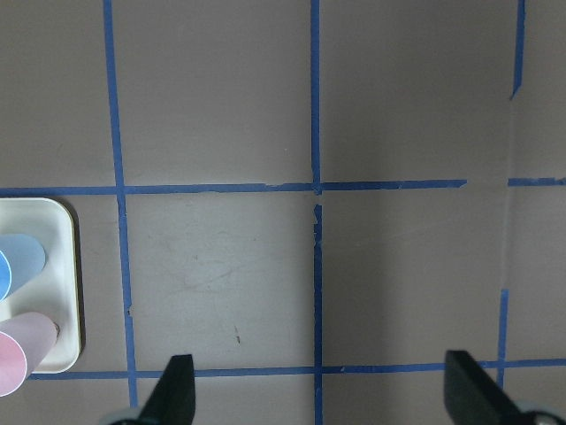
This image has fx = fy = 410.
- Estimate the distance between the fingertips and the IKEA cup at x=22, y=254. [inches] Leave out the unit.
= 16.8
